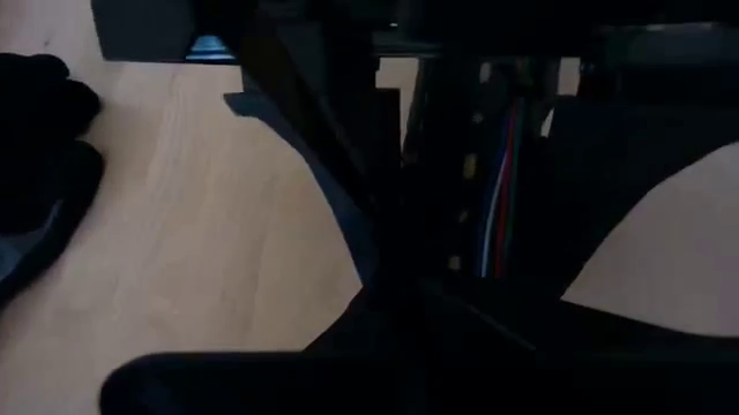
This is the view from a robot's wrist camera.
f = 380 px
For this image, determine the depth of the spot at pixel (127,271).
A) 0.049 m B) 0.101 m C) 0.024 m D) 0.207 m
D)

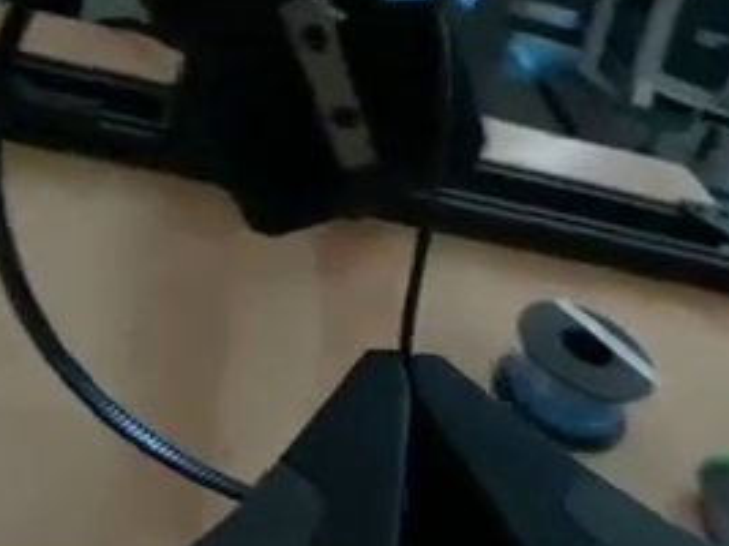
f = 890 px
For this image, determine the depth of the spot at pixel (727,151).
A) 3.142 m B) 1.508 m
A)

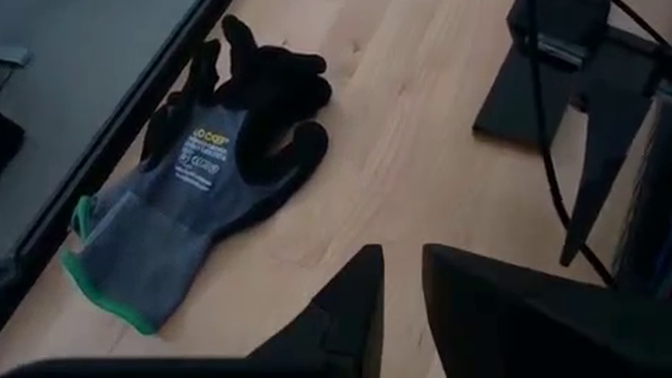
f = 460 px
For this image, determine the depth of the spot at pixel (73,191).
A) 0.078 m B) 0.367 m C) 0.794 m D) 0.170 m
B)

